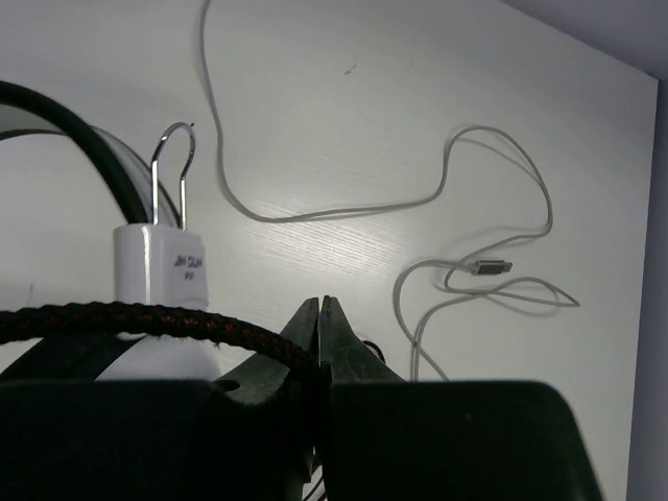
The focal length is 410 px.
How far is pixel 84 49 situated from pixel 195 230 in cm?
20.4

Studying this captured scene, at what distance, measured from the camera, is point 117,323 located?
7.2cm

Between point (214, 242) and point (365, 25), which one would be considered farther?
point (365, 25)

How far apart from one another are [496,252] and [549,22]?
0.35m

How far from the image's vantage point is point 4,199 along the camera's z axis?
0.35m

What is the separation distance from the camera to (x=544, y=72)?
55.1 cm

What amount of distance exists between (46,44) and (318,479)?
1.562ft

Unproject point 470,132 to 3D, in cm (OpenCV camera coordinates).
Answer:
(16.4, -14.8, 50.1)

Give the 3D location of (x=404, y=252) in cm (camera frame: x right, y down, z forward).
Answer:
(7.5, -0.2, 45.2)

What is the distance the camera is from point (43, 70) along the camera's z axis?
378 millimetres

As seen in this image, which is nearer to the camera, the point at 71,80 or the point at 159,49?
the point at 71,80

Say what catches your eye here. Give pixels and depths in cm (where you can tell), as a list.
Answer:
- braided black cable [146, 321]
- white yoke [157, 266]: 12.2 cm
- metal plug [491, 266]: 47.0 cm

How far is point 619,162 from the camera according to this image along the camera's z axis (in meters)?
0.56

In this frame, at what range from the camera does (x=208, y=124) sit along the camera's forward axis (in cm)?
41.4

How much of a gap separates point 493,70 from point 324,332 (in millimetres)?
532

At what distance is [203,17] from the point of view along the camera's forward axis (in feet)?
1.41

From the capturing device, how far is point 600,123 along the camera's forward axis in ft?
1.85

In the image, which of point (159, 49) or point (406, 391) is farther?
point (159, 49)
